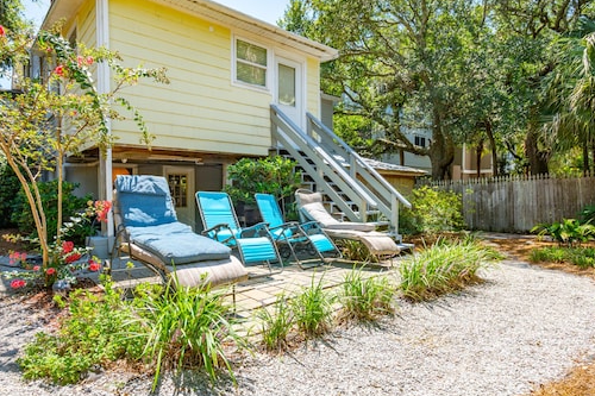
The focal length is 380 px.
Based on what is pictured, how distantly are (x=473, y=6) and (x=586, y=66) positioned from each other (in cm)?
751

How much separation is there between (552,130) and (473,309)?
20.8 feet

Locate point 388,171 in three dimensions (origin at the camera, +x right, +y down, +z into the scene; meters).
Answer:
(2.68, -0.77, 11.72)

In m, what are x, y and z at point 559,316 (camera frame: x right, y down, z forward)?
(2.56, 1.17, 3.96)

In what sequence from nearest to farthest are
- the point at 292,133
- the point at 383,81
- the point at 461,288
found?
the point at 461,288 < the point at 292,133 < the point at 383,81

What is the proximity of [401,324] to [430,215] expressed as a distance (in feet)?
20.9

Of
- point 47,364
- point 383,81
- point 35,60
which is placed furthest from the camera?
point 383,81

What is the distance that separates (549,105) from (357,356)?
30.5ft

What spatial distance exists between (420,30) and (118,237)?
13285 millimetres

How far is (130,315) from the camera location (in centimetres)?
285

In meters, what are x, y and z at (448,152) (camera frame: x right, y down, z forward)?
(6.31, -1.90, 16.84)

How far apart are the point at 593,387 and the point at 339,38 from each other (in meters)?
13.4

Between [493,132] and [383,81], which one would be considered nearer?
[493,132]

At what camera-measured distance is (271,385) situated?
7.84ft

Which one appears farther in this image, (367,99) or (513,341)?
(367,99)

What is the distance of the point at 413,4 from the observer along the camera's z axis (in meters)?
14.2

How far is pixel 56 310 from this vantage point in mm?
3509

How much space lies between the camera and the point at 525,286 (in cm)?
524

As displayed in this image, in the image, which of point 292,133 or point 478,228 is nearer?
point 292,133

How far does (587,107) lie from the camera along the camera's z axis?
7.46 m

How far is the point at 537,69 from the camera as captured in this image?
12922 mm

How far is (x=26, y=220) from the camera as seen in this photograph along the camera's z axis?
6.20 m

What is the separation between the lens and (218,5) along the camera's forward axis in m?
7.43
